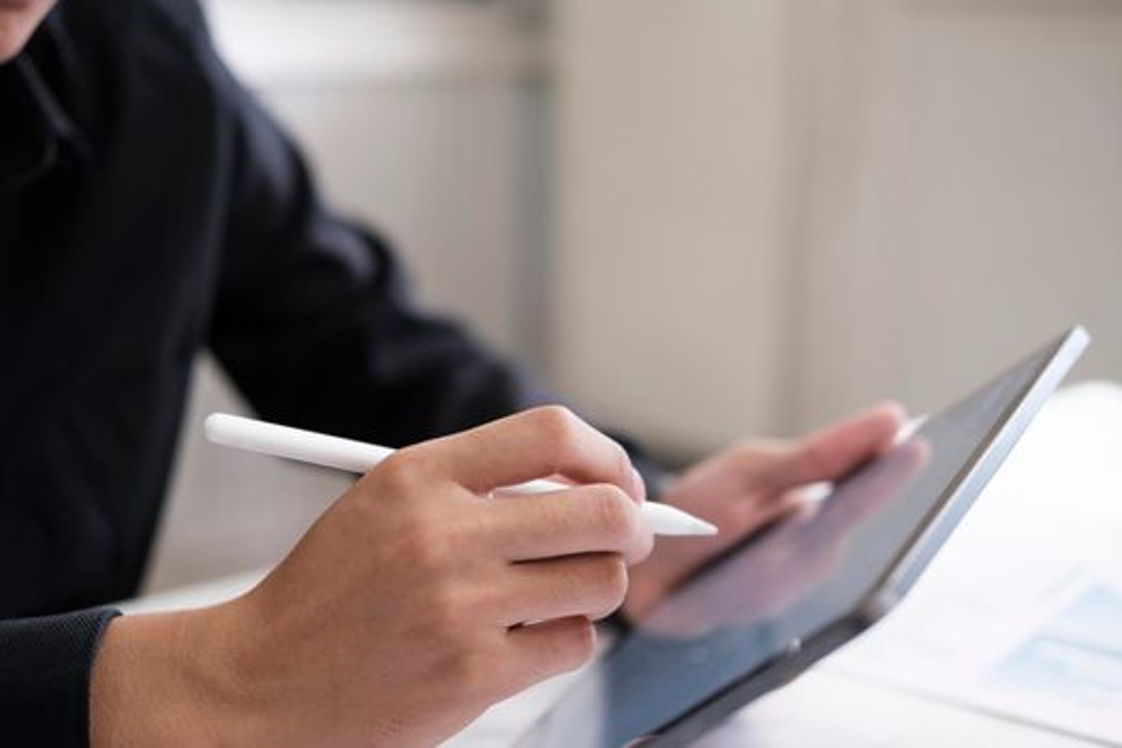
* **the white stylus pen breadth (mm):** 8
* **the white stylus pen longest visible dimension (mm):** 158
* **camera depth of the white stylus pen (mm):** 677
